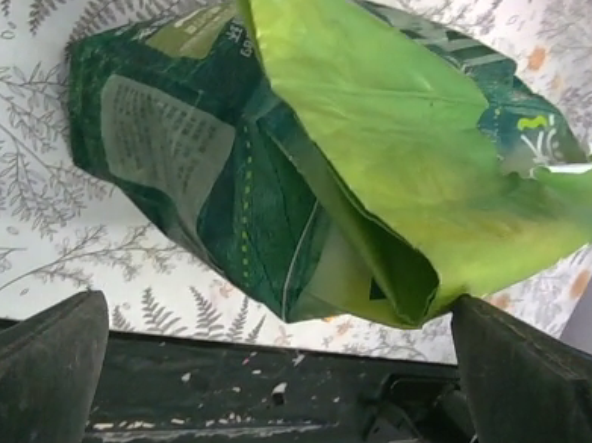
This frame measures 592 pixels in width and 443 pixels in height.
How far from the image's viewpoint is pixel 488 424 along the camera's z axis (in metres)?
0.12

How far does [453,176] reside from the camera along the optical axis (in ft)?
0.61

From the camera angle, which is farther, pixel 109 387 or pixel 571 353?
pixel 109 387

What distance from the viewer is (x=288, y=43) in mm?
158

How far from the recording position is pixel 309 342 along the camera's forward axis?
44.3 cm

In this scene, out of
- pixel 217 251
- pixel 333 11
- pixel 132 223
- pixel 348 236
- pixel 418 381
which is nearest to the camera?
pixel 348 236

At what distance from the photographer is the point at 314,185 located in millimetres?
155

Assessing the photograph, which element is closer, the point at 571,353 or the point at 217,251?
the point at 571,353

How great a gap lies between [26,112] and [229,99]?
0.371 feet

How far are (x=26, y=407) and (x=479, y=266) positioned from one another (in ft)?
0.35

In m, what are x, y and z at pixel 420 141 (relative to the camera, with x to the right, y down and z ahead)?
(0.038, -0.025, 0.186)

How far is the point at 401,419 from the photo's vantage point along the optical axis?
21.94 inches

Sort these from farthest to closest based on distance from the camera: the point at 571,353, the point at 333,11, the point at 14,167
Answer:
the point at 14,167 > the point at 333,11 > the point at 571,353

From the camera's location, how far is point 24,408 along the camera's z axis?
0.10 meters

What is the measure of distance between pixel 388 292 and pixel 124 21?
196mm

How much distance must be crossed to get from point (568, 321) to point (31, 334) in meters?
0.81

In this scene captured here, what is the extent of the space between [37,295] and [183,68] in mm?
150

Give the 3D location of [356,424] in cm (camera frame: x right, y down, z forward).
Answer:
(5.5, 18.3, 53.2)

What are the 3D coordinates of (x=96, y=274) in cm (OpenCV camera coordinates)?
(-10.6, 2.8, 31.2)

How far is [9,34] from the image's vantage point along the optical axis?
24.6cm

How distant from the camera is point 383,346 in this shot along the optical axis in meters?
0.51

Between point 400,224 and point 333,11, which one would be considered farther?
point 333,11

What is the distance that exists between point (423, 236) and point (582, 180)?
14.3cm
